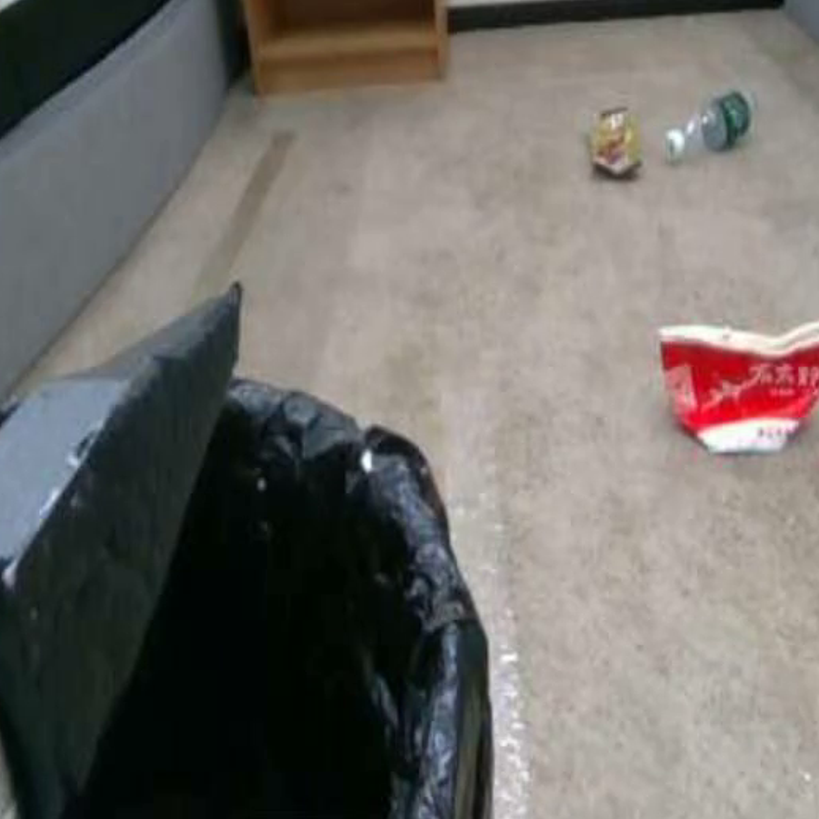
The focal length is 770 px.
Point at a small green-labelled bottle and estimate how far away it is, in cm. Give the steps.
Position in the image: (710, 125)
Endpoints: (669, 162), (752, 101)
Apparent size = sqrt((752 - 669)^2 + (162 - 101)^2) = 103 px
Real size: about 15.9 cm
Depth = focal length * real size / apparent size = 770 * 15.9 / 103 = 118.9 cm
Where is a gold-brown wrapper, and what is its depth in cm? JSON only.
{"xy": [614, 143], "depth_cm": 125.5}
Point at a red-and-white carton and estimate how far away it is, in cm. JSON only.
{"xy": [750, 383], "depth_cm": 70.4}
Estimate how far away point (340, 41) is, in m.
1.61
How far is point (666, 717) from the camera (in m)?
0.52
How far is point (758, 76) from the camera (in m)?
1.52
